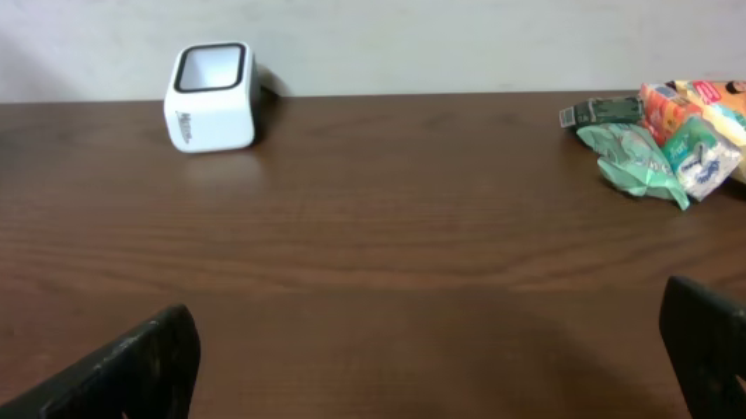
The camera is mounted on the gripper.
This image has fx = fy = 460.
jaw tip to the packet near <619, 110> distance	16.8 inches
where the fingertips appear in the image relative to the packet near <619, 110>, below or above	below
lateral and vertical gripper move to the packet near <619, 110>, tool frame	8.0 inches to the right; 2.7 inches down
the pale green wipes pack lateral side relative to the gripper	right
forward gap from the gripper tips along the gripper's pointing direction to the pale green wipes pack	11.3 inches
